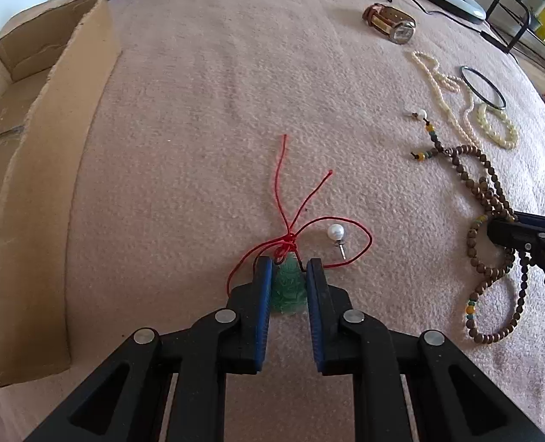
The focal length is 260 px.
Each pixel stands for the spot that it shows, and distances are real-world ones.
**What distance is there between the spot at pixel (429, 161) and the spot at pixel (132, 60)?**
244 mm

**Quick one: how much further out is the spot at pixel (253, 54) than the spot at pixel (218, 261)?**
47 mm

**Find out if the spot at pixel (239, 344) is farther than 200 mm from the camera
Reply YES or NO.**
NO

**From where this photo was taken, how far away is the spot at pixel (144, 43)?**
174 mm

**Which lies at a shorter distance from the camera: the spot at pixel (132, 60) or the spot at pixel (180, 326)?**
the spot at pixel (180, 326)

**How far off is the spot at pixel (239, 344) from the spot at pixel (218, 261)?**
60 mm

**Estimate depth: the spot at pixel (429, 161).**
155 mm

